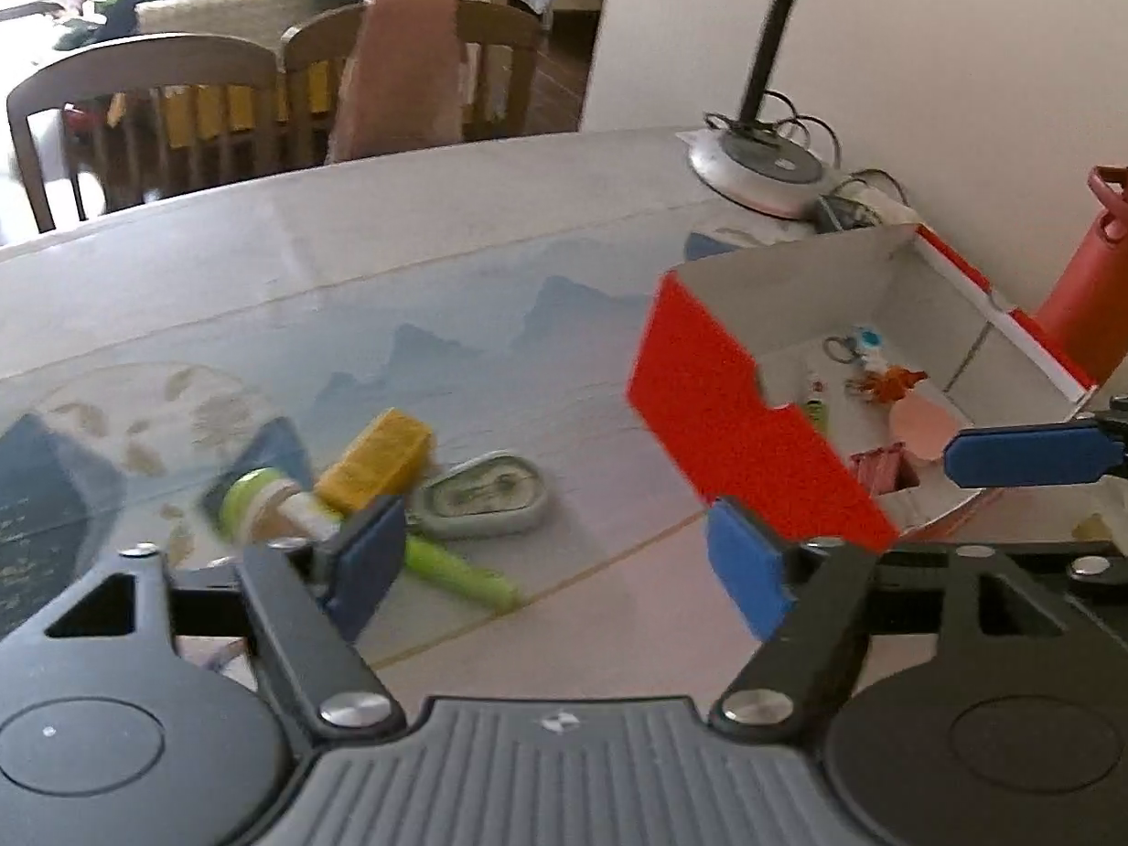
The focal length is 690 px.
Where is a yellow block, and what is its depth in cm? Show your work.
Position in the image: (376, 457)
Opposite edges: (351, 443), (404, 493)
Apparent size = sqrt((404 - 351)^2 + (493 - 443)^2) = 73 px
Physical size: about 4.0 cm
Distance = focal length * physical size / apparent size = 690 * 4.0 / 73 = 37.8 cm
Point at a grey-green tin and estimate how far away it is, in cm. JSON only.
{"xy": [486, 496], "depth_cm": 37.2}
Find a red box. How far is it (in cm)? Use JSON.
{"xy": [735, 439], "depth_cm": 36.7}
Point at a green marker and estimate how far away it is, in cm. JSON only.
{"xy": [466, 573], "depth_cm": 33.2}
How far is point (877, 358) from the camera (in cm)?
51.5
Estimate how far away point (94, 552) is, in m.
0.31
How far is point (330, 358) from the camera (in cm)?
44.7
